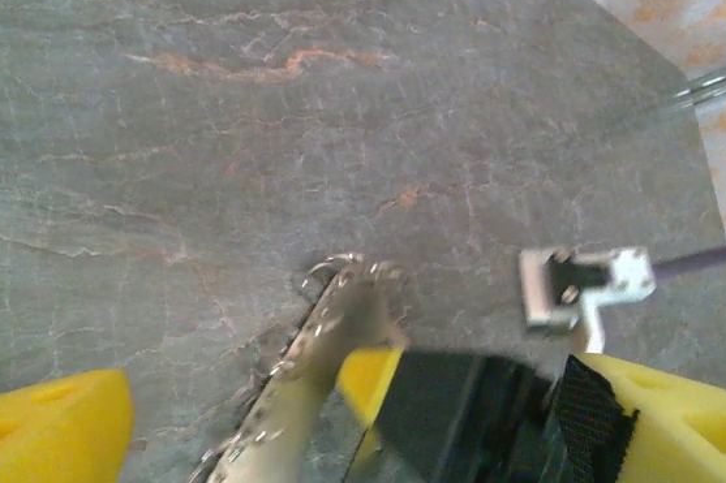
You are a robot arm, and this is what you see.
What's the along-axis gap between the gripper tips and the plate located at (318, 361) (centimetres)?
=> Roughly 13.3 centimetres
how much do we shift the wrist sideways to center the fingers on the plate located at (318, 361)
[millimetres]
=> Left 13 millimetres
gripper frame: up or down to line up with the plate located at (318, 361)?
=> Down
